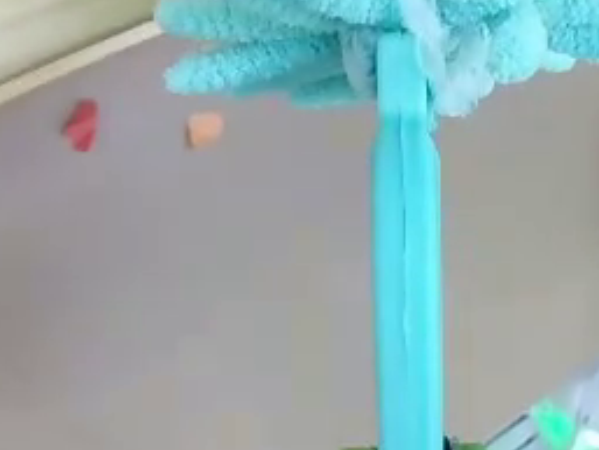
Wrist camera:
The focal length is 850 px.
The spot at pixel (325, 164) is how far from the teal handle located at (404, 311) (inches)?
17.8 inches
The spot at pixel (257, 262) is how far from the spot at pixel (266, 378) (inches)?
3.1 inches
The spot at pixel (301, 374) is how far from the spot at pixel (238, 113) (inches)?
7.1 inches
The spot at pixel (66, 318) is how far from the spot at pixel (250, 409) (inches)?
5.5 inches
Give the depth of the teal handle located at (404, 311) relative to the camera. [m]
0.118 meters
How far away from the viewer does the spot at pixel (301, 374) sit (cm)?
57.0 centimeters
